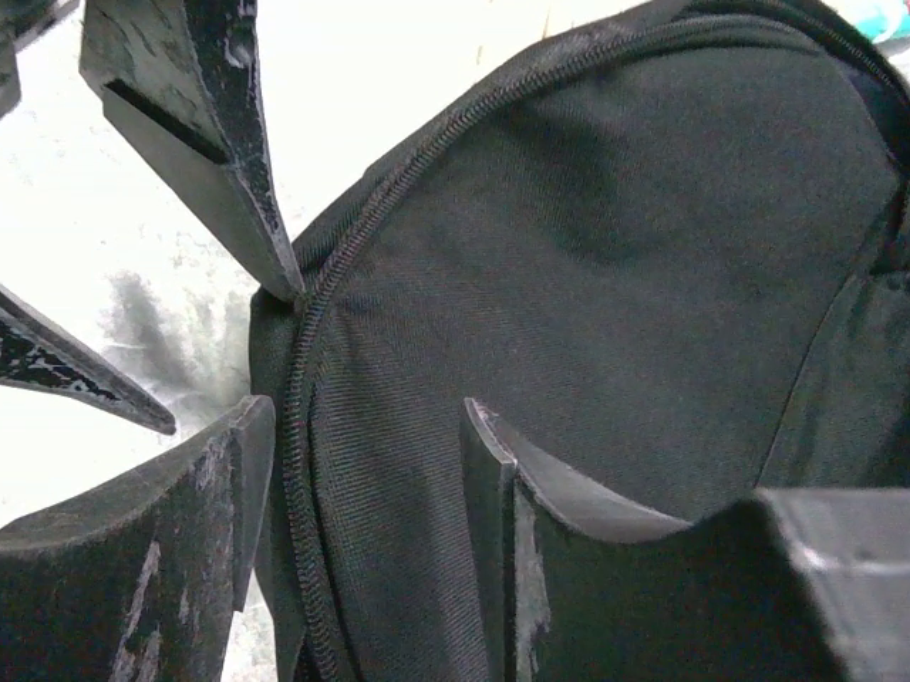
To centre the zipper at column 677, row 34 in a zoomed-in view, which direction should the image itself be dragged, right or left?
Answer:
Left.
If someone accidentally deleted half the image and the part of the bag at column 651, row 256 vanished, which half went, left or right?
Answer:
Right.
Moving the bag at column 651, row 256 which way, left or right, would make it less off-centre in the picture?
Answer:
Left.
